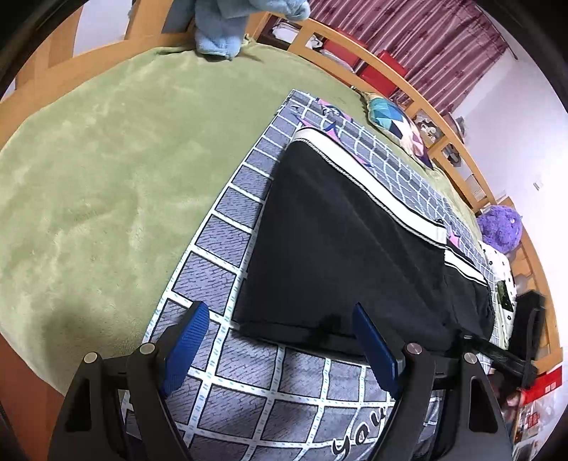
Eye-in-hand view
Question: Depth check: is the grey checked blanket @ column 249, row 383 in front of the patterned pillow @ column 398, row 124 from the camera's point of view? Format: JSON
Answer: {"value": true}

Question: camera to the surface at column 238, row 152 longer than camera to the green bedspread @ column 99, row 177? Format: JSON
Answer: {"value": true}

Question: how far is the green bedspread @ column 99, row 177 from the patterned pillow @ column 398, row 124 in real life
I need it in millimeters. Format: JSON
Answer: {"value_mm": 885}

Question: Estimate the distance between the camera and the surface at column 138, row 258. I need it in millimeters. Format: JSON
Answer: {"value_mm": 123}

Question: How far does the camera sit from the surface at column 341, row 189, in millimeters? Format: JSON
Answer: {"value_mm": 231}

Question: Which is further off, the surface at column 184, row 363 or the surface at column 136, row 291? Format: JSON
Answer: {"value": "surface at column 136, row 291"}

